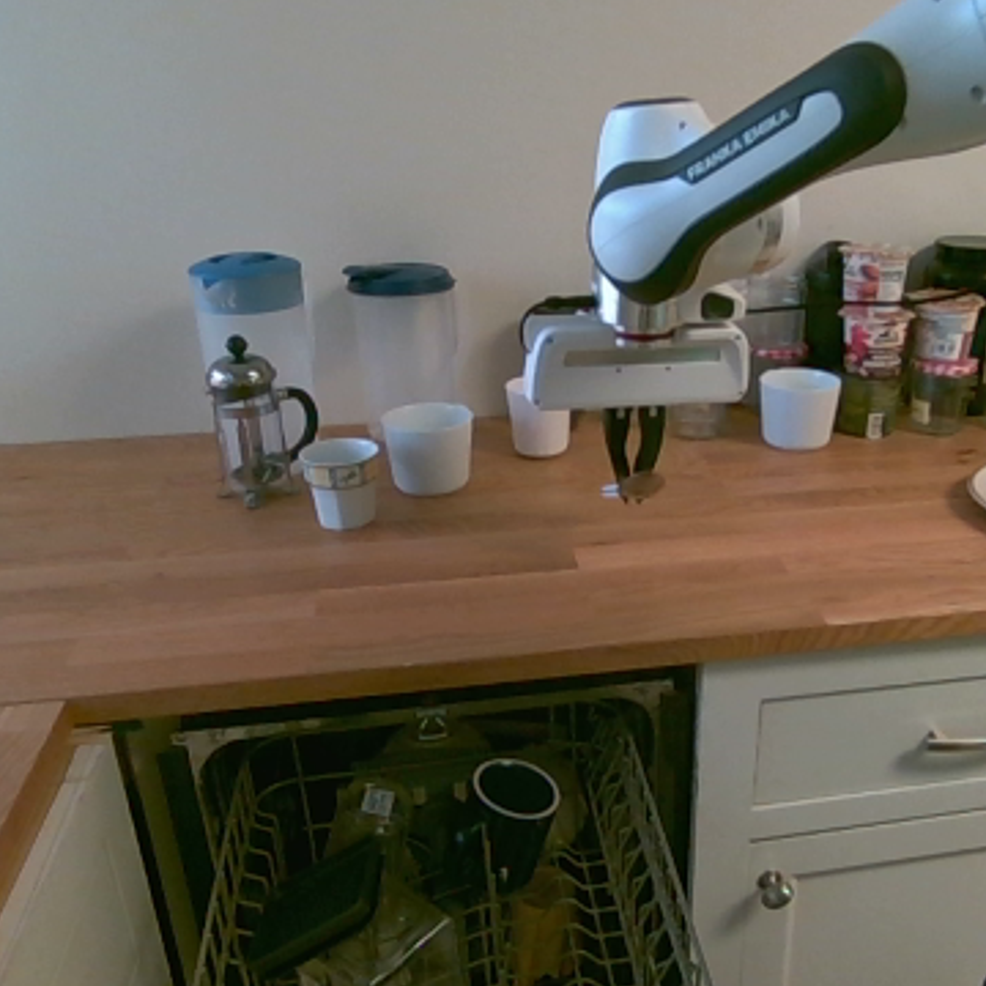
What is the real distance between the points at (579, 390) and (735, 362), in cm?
14.3
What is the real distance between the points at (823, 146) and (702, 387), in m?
0.329
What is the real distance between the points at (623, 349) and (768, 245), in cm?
17.3
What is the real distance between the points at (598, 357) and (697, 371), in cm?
9.2
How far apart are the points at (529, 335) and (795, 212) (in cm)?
24.7
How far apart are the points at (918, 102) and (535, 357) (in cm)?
39.2
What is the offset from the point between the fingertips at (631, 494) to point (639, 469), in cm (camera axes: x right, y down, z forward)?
0.7, -2.2, -2.2
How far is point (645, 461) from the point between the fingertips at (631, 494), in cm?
4.0
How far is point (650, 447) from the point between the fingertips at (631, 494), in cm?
5.4
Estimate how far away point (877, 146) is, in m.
0.683
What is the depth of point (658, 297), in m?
0.800
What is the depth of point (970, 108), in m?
0.664
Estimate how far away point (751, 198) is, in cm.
72.4
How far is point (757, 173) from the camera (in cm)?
71.7
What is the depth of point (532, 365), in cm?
95.3
